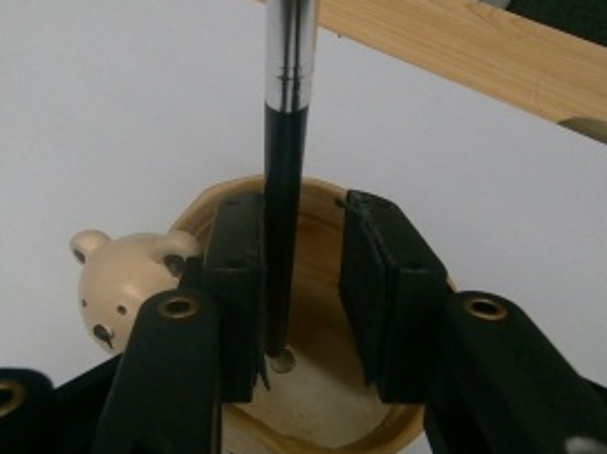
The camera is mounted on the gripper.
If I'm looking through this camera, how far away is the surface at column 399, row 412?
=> About 9.4 cm.
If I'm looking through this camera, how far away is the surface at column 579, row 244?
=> About 21.9 cm.
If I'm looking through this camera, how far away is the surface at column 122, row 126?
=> About 23.1 cm.
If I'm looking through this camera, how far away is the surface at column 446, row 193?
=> About 22.7 cm.
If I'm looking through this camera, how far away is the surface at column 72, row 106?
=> About 23.5 cm.
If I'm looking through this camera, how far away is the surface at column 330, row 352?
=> About 17.5 cm.
